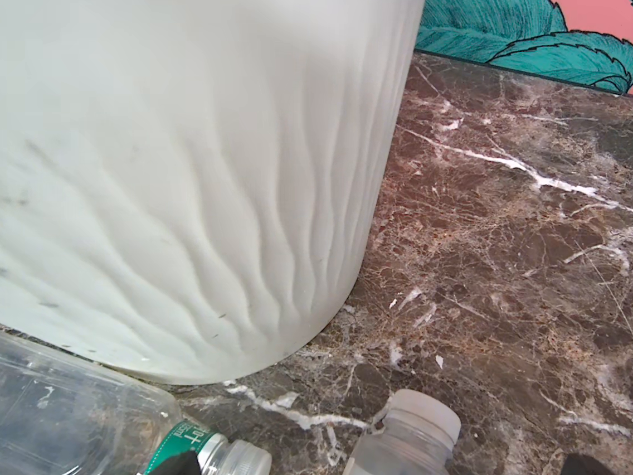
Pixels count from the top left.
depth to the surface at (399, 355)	0.24 m
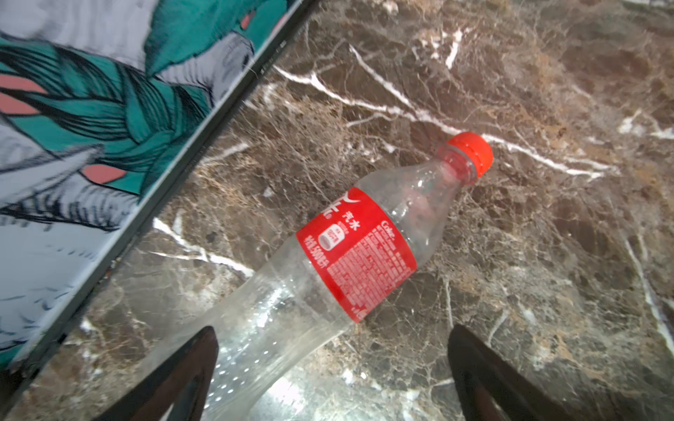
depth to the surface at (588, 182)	0.18 m
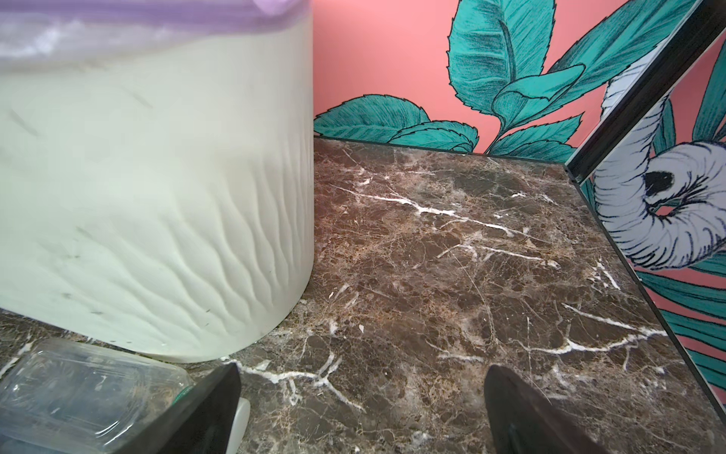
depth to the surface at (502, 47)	0.39 m
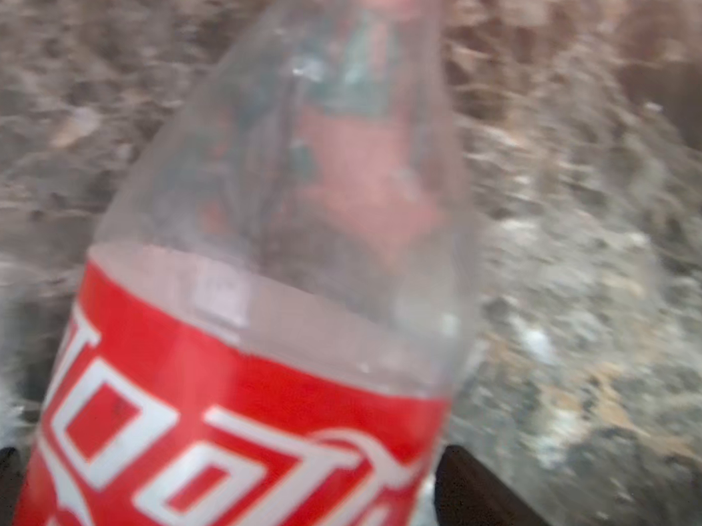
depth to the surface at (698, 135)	0.15 m
